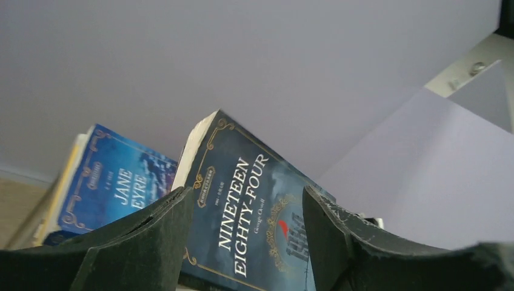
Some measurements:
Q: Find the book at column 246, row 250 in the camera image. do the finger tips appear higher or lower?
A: Higher
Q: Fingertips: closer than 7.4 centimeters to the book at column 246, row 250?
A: No
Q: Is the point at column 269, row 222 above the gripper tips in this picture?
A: No
